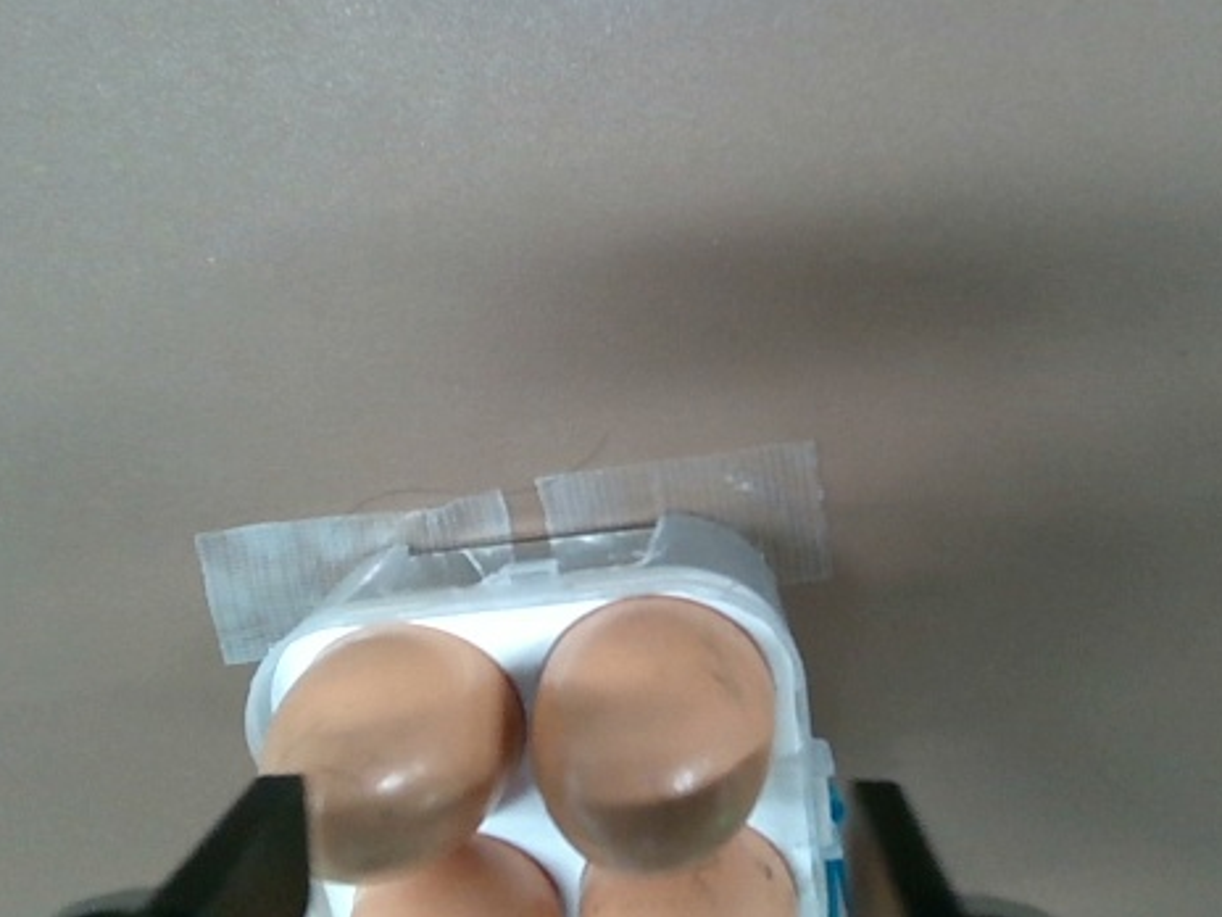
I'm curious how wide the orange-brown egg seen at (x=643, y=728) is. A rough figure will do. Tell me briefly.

4 cm, roughly.

